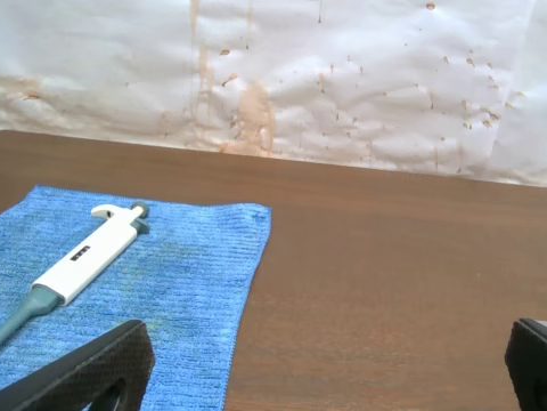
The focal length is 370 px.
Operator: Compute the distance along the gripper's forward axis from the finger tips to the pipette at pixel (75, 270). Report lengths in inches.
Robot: 6.8 in.
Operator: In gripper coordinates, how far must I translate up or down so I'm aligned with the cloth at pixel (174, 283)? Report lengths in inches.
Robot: 5.5 in down.
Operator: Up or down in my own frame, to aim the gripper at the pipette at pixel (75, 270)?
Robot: Down.
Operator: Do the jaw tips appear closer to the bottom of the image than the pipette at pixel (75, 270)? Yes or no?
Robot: Yes.
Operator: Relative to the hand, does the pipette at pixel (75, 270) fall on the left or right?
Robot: Left.
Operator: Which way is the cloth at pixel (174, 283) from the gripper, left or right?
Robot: Left.
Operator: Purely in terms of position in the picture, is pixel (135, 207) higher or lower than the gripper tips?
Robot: Higher.
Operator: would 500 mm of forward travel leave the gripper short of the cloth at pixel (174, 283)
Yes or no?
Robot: No.
